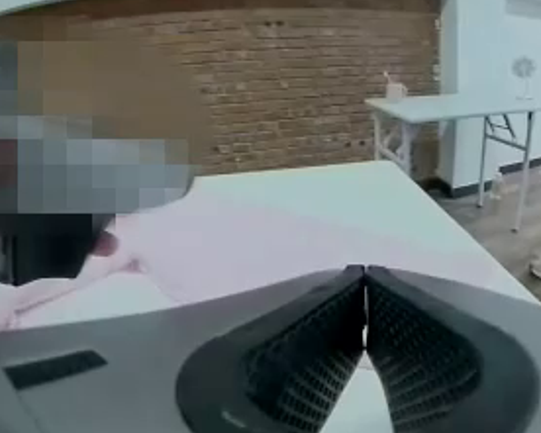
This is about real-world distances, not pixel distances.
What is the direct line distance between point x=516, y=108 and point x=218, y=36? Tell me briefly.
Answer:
approx 1.7 m
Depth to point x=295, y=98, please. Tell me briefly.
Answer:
Depth: 1.7 m.
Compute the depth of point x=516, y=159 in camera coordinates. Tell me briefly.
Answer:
Estimated at 1.8 m.
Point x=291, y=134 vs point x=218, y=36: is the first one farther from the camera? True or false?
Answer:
True
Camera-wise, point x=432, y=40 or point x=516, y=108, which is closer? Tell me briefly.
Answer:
Point x=516, y=108 is in front.
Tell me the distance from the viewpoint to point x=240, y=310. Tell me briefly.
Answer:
0.1 m, roughly.
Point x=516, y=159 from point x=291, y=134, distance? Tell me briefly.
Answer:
It comes to 1.8 m.
